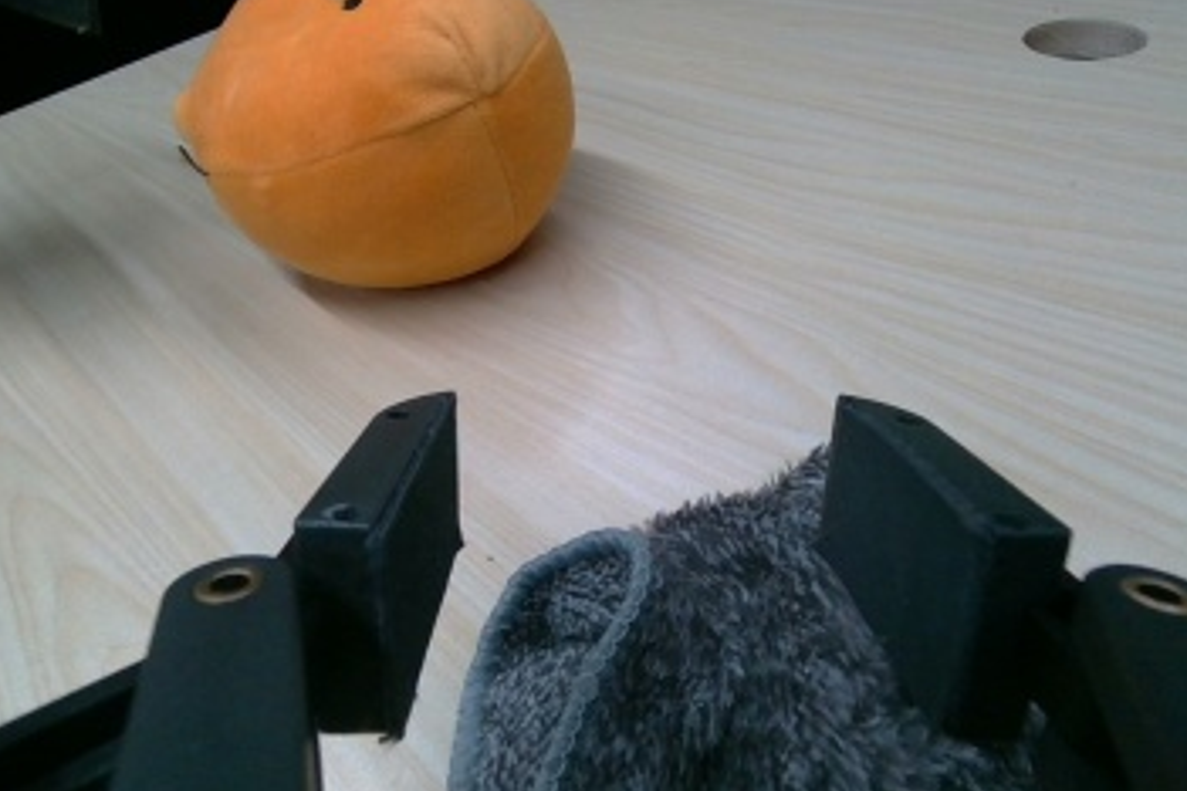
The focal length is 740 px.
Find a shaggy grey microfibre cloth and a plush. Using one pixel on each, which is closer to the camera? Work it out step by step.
Shaggy grey microfibre cloth: pixel (678, 674), depth: about 13.2 cm
Plush: pixel (373, 116), depth: about 21.2 cm
Depths: 13.2 < 21.2
Closer: shaggy grey microfibre cloth
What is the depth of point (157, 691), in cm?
5.3
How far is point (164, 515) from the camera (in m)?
0.215
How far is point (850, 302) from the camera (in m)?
0.234
